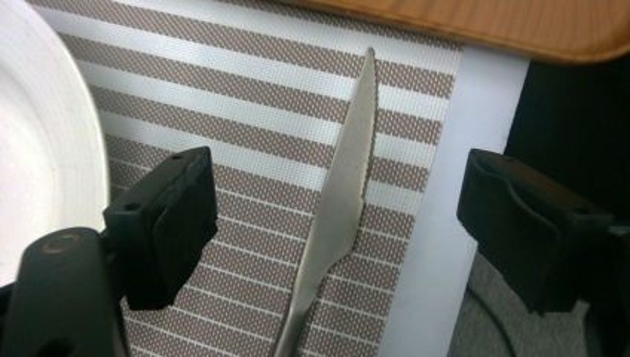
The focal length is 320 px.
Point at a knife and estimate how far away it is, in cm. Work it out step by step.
Location: (338, 201)
Edge pixels: (319, 201), (362, 214)
Apparent size = √((362 - 319)² + (214 - 201)²) = 45 px
True size ≈ 2.1 cm
Depth = focal length × true size / apparent size = 320 × 2.1 / 45 = 14.9 cm
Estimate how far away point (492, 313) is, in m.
0.151
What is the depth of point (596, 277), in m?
0.066
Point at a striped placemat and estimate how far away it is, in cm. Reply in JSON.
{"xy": [260, 149], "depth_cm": 16.1}
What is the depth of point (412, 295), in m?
0.153
